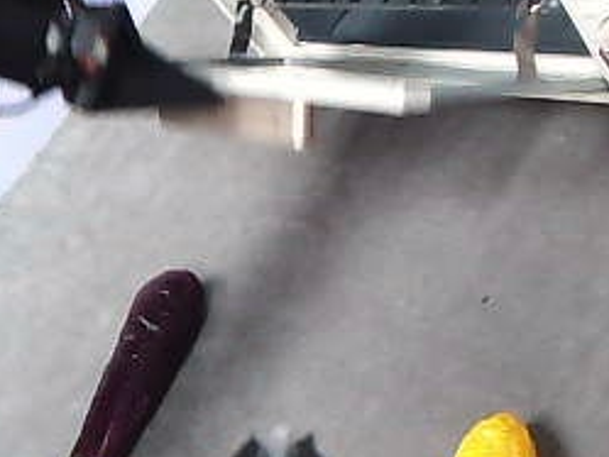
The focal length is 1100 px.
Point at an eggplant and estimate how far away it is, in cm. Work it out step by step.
Position in the image: (128, 380)
Edge pixels: (101, 379), (159, 405)
Size in the image = sqrt((159 - 101)^2 + (405 - 379)^2) = 64 px
True size: about 4.0 cm
Depth = focal length * true size / size in the image = 1100 * 4.0 / 64 = 68.8 cm
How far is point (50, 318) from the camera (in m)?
0.84
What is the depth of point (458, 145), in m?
0.69
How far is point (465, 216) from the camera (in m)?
0.65
